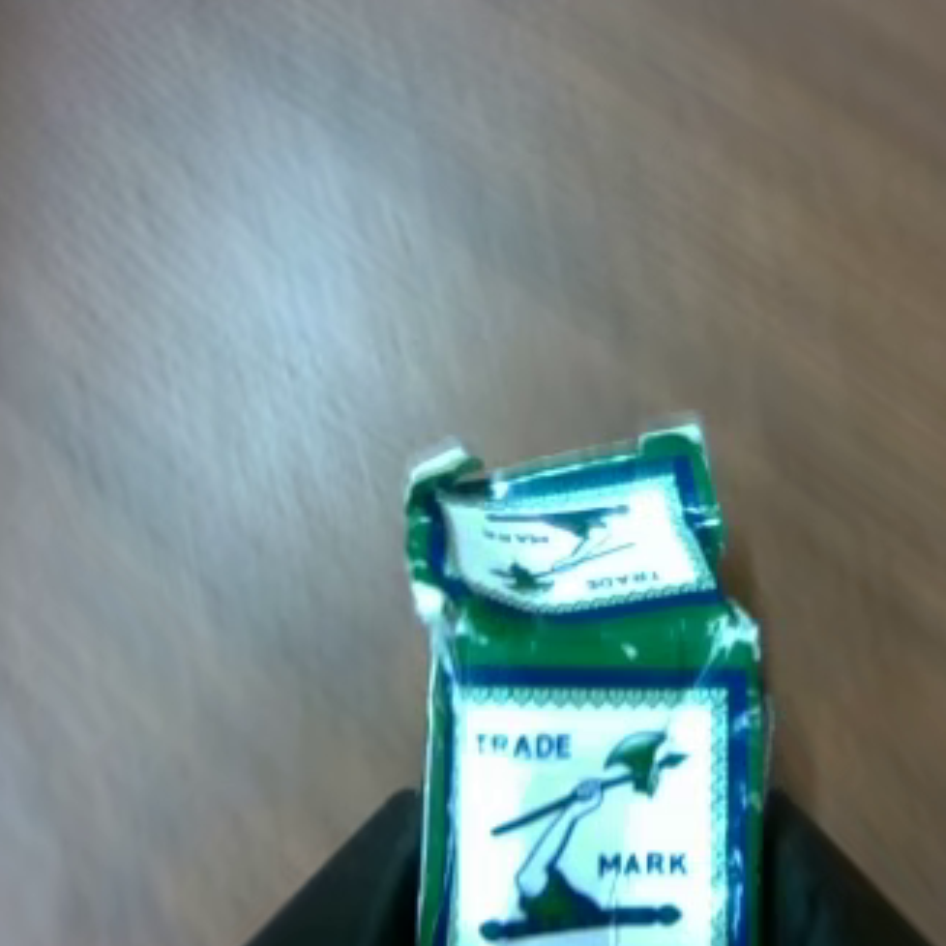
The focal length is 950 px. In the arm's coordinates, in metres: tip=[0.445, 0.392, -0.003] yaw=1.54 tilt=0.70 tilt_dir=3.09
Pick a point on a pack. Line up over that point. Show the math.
Pack: at (596, 718)
Going straight down, the gripper lands at: (590, 832)
Error right in the picture ≈ 0.000 m
Error up in the picture ≈ 0.011 m
Picture right, in the arm's axes = (cos(yaw), sin(yaw)) = (cos(1.54), sin(1.54)) = (0.031, 1.000)
Picture up, in the arm's axes = (-sin(yaw), cos(yaw)) = (-1.000, 0.031)
Move = error right · picture right + error up · picture up = 0.000 · (0.031, 1.000) + 0.011 · (-1.000, 0.031) = (-0.011, 0.000) m
New position = tip + move = (0.445, 0.392) + (-0.011, 0.000) = (0.434, 0.392) m
Length of the move = √((-0.011)² + 0.000²) = 0.011 m
Lined up before moving (within 0.02 m)? 0.011 < 0.02, so yes
